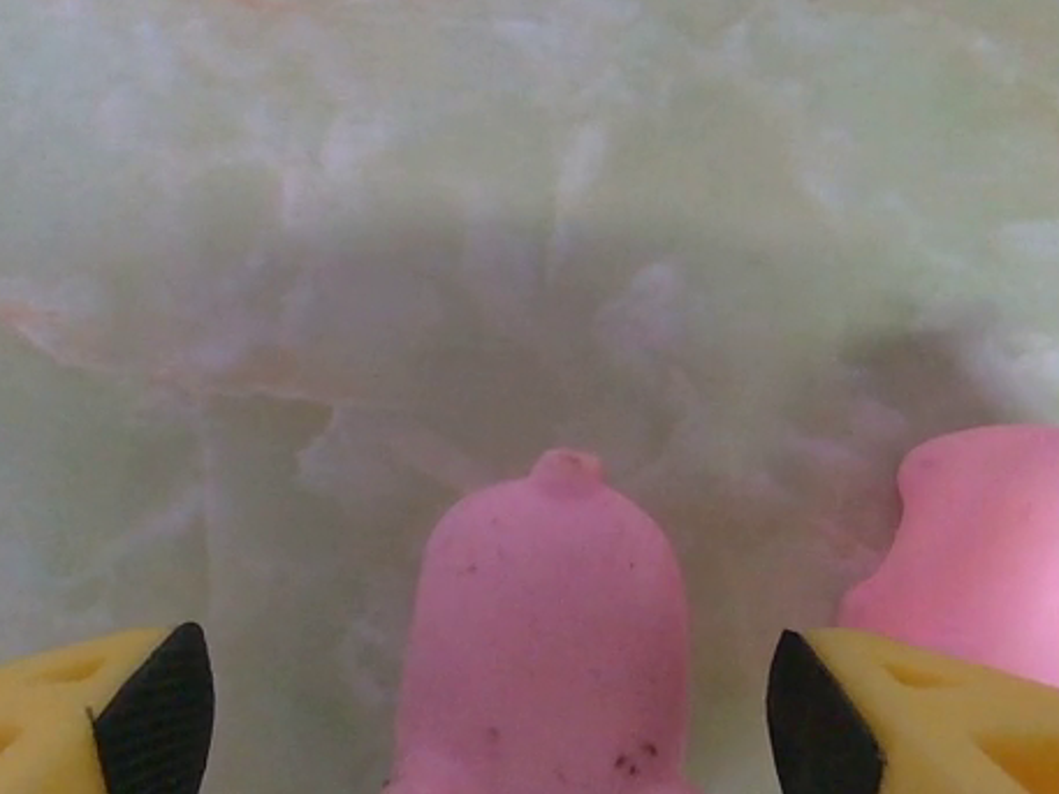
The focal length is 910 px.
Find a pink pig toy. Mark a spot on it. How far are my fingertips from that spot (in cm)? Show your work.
Where the fingertips would meet: at (492, 615), depth ≈ 9.5 cm
Pink pig toy: at (541, 730), depth ≈ 8.6 cm
Ahead = object depth − fingertip depth = 8.6 − 9.5 = -0.9 cm
Right of the fingertips ≈ 0.5 cm
Down from the fingertips ≈ 0.8 cm
Distance = √(ahead² + right² + down²) = √((-0.9)² + 0.5² + 0.8²) = 1.3 cm
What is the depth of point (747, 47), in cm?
12.2
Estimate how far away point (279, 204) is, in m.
0.12
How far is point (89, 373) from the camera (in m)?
0.11
